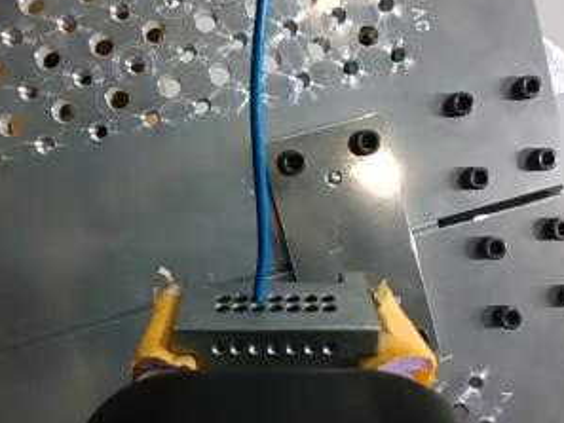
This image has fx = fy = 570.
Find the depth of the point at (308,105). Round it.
The camera is 0.23m from the point at (308,105).

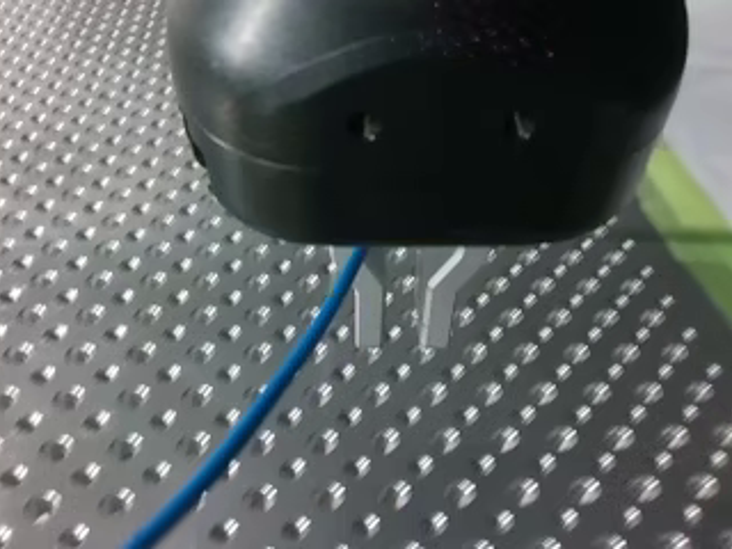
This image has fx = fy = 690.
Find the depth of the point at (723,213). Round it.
The camera is 0.36m from the point at (723,213).

